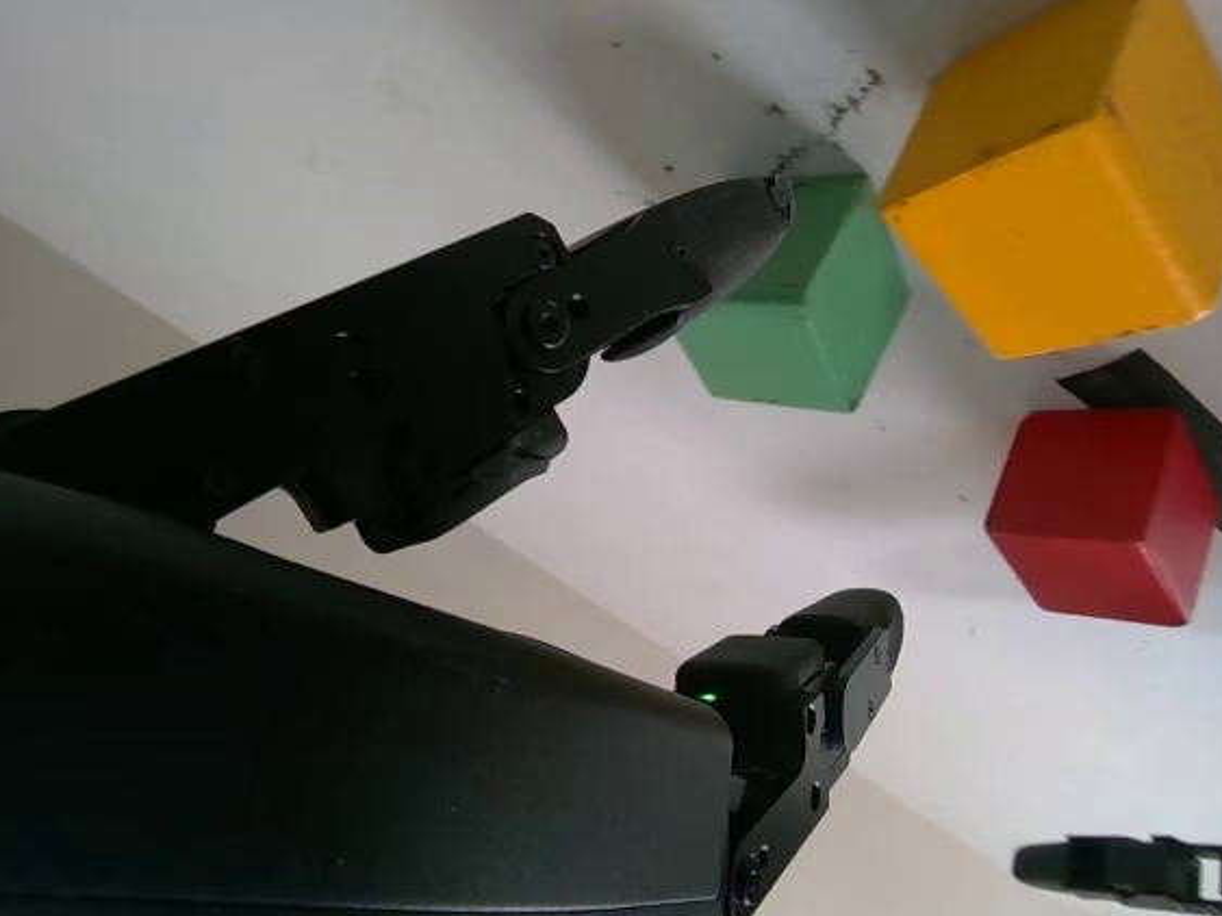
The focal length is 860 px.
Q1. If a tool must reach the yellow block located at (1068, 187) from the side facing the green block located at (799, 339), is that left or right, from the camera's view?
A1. left

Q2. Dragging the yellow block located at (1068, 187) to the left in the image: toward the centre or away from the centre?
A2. toward the centre

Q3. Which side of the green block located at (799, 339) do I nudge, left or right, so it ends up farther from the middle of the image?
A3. left

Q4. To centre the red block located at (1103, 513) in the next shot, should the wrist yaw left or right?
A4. right

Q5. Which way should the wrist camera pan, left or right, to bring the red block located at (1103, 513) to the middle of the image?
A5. right

